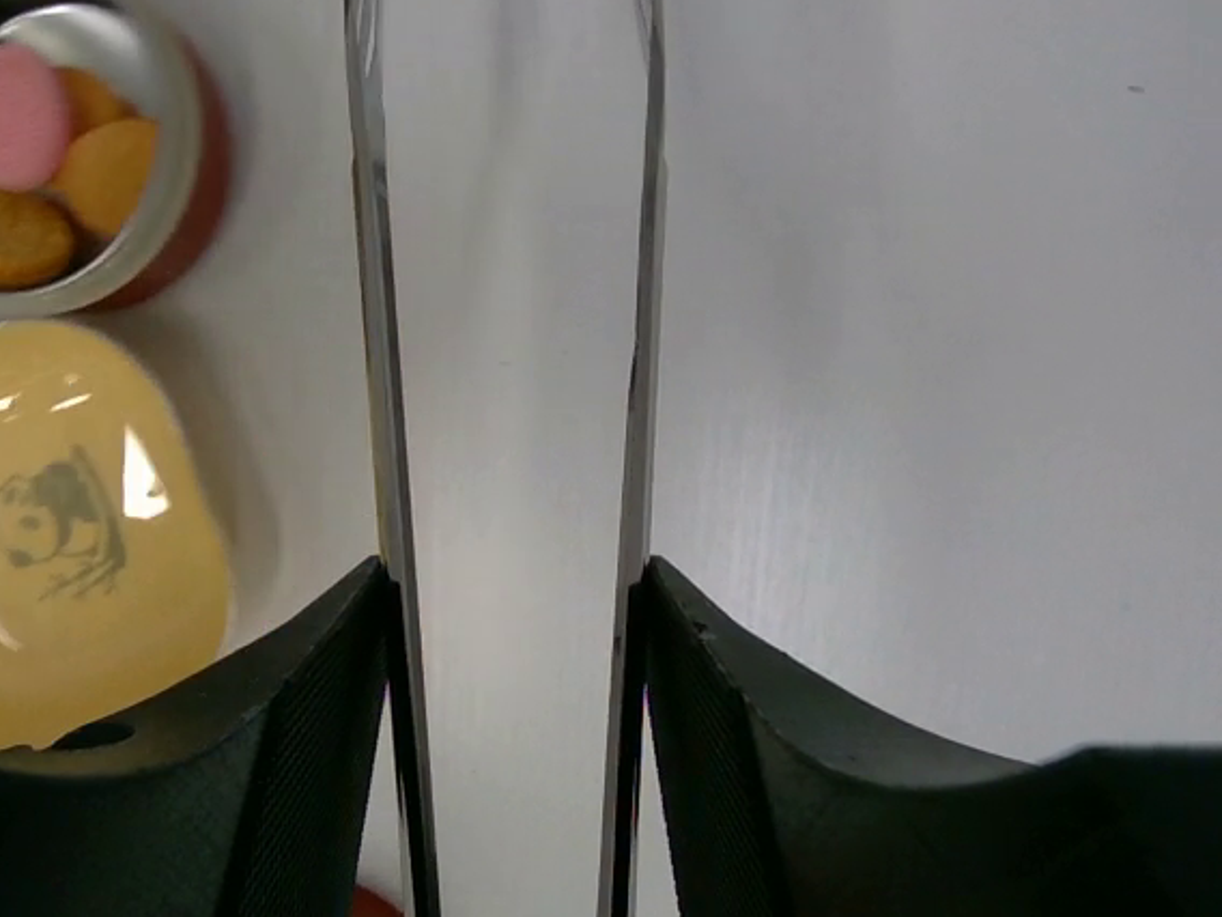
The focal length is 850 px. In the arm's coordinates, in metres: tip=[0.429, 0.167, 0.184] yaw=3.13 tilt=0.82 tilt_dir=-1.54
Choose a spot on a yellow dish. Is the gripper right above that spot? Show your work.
Yellow dish: at (39, 582)
Going straight down, the gripper lands at: (536, 485)
Error right in the image ≈ -0.190 m
Error up in the image ≈ -0.039 m
Image right, in the arm's axes = (cos(yaw), sin(yaw)) = (cos(3.13), sin(3.13)) = (-1.000, 0.012)
Image up, in the arm's axes = (-sin(yaw), cos(yaw)) = (-0.012, -1.000)
Move = error right × image right + error up × image up = -0.190 × (-1.000, 0.012) + (-0.039) × (-0.012, -1.000) = (0.190, 0.037) m
Goal = tip + move = (0.429, 0.167) + (0.190, 0.037) = (0.619, 0.204) m
Distance to move = √(0.190² + 0.037²) = 0.194 m
Lined up (within 0.02 m)? 0.194 ≥ 0.02, so no
